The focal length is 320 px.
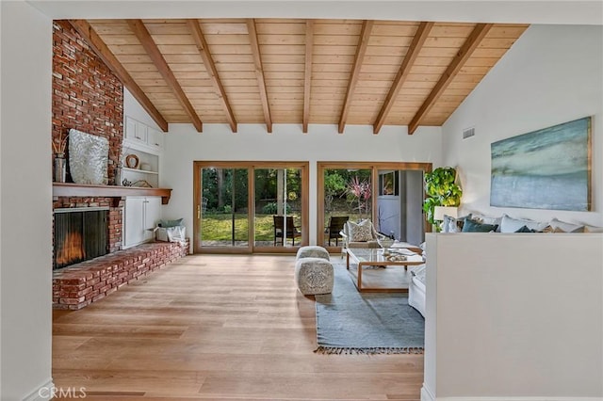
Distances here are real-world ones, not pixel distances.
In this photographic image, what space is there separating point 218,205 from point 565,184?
5784 mm

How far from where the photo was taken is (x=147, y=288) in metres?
4.30

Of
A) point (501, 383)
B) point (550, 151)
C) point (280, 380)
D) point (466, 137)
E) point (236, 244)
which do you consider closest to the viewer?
point (501, 383)

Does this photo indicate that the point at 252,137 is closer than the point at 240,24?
No

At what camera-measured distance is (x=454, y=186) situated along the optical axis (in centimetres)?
606

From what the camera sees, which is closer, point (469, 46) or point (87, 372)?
point (87, 372)

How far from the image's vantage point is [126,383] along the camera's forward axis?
214cm

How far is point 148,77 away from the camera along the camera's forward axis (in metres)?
5.38

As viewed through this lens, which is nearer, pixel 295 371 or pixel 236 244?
pixel 295 371

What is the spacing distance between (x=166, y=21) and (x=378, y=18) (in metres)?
3.40

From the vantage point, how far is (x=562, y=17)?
1864 mm

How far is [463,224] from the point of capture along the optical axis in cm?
509

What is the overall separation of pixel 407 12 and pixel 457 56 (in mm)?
3466

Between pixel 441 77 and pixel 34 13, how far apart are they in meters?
5.23

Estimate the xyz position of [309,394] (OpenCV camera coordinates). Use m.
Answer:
(0.05, 1.23, 2.04)

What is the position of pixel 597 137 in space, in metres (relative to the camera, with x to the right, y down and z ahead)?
(2.93, -0.62, 3.18)

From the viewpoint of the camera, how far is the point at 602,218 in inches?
122

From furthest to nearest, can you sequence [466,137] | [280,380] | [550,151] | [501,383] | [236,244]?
1. [236,244]
2. [466,137]
3. [550,151]
4. [280,380]
5. [501,383]

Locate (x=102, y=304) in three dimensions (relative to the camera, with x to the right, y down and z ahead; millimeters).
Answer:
(-2269, 1185, 3664)

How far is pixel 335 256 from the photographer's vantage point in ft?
21.9

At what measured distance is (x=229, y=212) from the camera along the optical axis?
6.91 m

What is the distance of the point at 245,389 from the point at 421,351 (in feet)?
4.67

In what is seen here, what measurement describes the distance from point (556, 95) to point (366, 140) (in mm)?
3541
